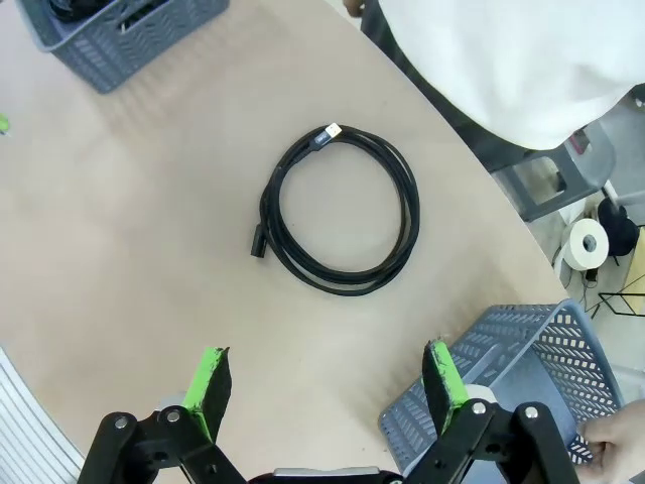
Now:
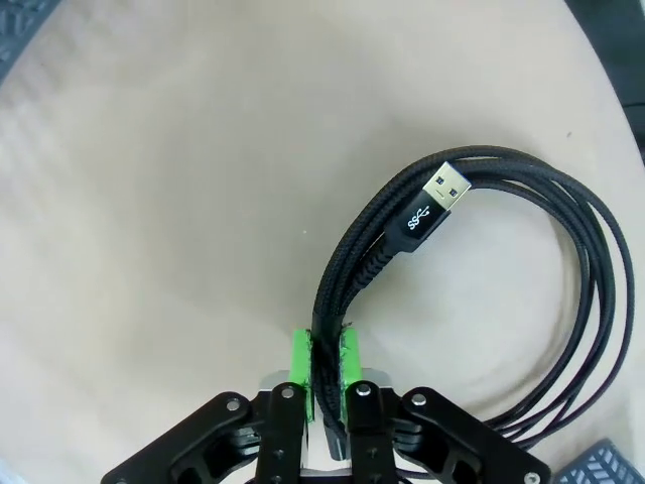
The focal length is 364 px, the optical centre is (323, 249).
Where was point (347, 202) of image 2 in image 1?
[285, 130]
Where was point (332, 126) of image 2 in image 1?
[280, 103]
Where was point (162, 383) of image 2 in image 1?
[188, 225]
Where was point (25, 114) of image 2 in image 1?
[142, 94]
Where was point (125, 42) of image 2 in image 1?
[199, 71]
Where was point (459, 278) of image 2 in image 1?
[337, 162]
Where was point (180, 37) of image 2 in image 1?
[223, 71]
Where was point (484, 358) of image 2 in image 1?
[361, 207]
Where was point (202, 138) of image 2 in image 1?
[229, 107]
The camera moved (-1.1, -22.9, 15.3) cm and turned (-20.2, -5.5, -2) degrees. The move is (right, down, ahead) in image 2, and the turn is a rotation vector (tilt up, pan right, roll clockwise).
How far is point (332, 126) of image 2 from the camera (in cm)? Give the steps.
Match in image 1: (280, 103)
Lens distortion: too large to triangulate
Depth by eye ~ 14.5 cm
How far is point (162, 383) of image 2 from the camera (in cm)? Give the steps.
Match in image 1: (188, 225)
Lens distortion: too large to triangulate
Depth by eye ~ 18.4 cm
